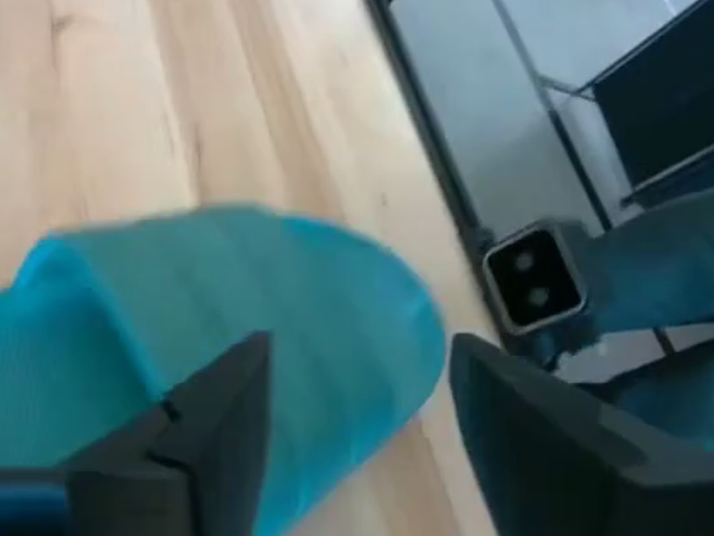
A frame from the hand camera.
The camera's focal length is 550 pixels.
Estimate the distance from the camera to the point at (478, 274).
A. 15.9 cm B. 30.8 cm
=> B.
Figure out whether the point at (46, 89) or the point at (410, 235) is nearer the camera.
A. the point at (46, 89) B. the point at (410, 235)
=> A.
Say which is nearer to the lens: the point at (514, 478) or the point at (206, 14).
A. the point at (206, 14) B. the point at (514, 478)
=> B.
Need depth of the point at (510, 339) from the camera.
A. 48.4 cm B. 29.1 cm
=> B.
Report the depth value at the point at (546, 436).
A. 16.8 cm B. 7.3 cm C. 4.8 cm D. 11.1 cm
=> B.
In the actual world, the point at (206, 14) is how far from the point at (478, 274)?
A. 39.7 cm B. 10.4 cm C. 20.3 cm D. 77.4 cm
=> C.
